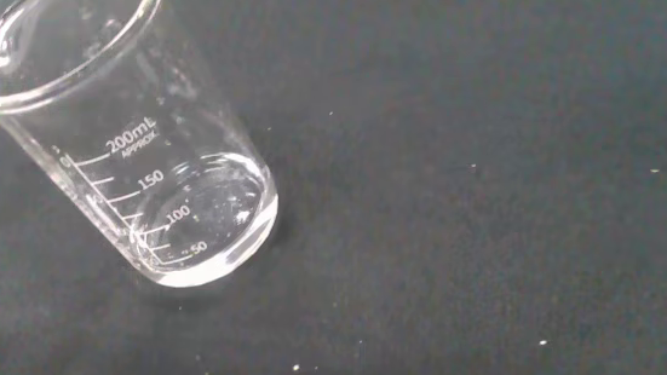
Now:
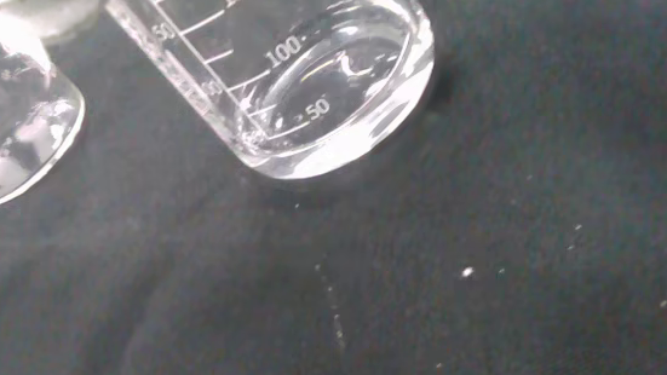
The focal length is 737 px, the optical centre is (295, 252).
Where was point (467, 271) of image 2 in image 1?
[296, 367]
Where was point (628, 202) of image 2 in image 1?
[389, 328]
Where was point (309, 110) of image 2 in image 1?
[191, 246]
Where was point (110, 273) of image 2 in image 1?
[27, 352]
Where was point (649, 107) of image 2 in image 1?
[404, 265]
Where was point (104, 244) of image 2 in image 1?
[18, 327]
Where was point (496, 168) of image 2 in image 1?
[315, 296]
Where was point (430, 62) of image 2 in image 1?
[274, 212]
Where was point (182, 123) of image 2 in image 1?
[81, 227]
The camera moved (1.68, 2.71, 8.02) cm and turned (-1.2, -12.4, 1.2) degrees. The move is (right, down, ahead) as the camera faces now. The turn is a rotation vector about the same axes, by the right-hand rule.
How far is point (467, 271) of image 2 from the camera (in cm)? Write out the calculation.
Same point in image 1: (296, 367)
Lens distortion: small
Without the rotation = (296, 367) rotated by (1.2, 12.4, -1.2) degrees = (460, 352)
Shift in y = 352 - 271 = 81 px
Pixels from centre = 352 - 252 = 100 px
Depth = (focal length × move down - pixels from centre × move ahead) / shift = (737 × 2.71 - 100 × 8.02) / 81 = (1997.27 - 802) / 81 = 1195.27 / 81 = 14.8 cm
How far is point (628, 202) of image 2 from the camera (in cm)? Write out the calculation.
Same point in image 1: (389, 328)
Lens distortion: small
Without the rotation = (389, 328) rotated by (1.2, 12.4, -1.2) degrees = (560, 312)
Shift in y = 312 - 202 = 110 px
Pixels from centre = 312 - 252 = 60 px
Depth = (focal length × move down - pixels from centre × move ahead) / shift = (737 × 2.71 - 60 × 8.02) / 110 = (1997.27 - 481.2) / 110 = 1516.07 / 110 = 13.8 cm
